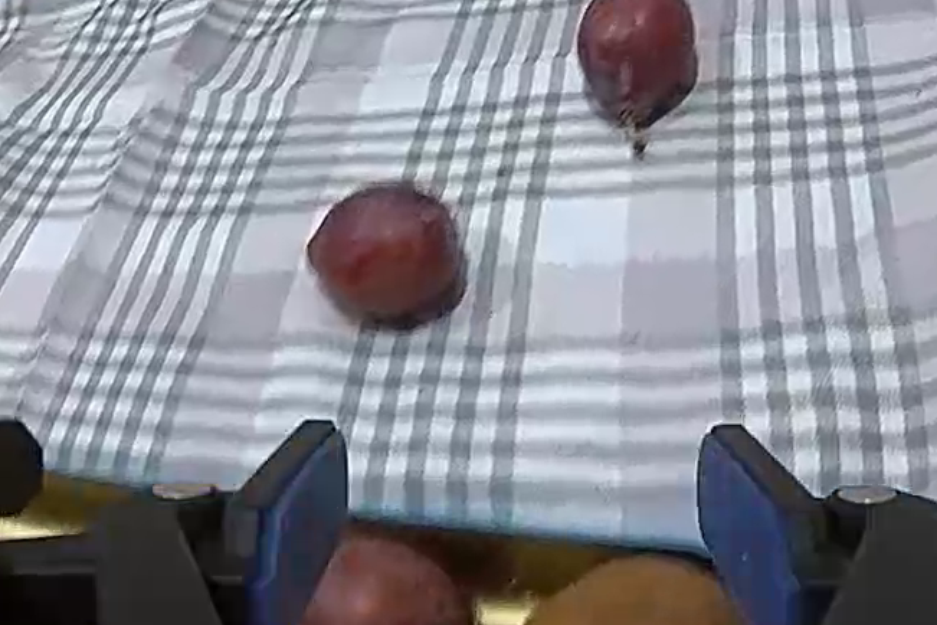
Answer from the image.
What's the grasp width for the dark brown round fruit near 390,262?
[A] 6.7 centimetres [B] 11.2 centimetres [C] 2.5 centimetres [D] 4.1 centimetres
[D] 4.1 centimetres
